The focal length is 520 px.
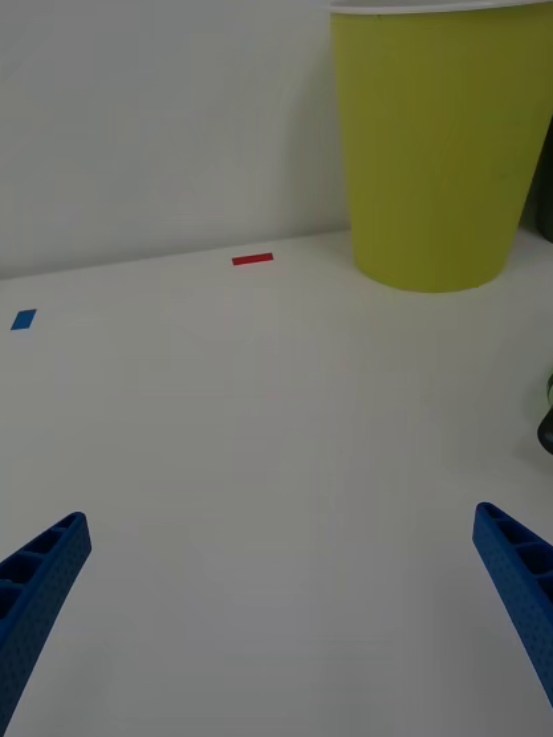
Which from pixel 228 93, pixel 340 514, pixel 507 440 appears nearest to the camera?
pixel 340 514

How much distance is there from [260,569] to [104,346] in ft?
0.911

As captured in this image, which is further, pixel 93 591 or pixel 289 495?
pixel 289 495

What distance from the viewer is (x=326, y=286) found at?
20.73 inches

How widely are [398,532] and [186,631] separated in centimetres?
12.7

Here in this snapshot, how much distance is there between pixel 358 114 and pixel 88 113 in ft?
0.921

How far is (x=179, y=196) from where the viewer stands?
0.587m

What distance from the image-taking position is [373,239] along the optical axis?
49.3cm

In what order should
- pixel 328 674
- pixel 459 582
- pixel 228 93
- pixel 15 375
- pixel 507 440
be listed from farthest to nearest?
pixel 228 93 > pixel 15 375 > pixel 507 440 > pixel 459 582 > pixel 328 674

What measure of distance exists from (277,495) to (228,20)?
44.2cm

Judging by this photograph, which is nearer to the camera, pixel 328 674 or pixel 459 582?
pixel 328 674

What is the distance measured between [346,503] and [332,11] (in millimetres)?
362

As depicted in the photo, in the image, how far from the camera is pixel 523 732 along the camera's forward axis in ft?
0.702

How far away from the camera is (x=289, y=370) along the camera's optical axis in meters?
0.424

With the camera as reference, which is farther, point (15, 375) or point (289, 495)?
point (15, 375)

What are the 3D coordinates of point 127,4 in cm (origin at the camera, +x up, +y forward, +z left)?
(33.1, 47.6, 13.5)

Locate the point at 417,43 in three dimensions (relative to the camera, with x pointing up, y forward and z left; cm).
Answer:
(22.4, 35.7, -9.7)

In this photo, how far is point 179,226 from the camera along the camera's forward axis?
60.7 centimetres

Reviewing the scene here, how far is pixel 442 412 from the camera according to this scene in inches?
14.47

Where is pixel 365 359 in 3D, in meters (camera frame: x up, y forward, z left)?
(0.007, 0.426, -0.073)

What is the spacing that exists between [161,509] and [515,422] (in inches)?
9.57

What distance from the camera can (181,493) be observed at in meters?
0.332

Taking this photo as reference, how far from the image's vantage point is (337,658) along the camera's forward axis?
24.5 cm
